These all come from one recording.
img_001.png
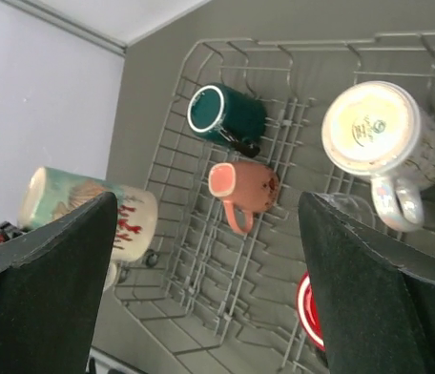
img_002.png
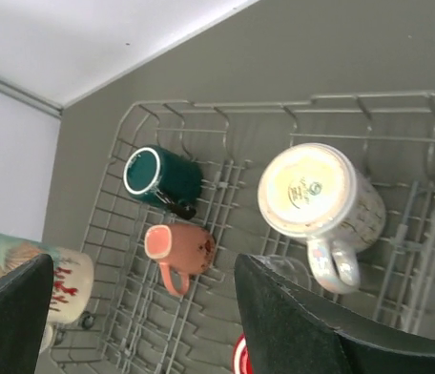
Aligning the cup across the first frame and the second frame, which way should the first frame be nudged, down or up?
down
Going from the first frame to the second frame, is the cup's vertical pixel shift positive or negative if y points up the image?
negative
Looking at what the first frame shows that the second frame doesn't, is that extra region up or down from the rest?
down
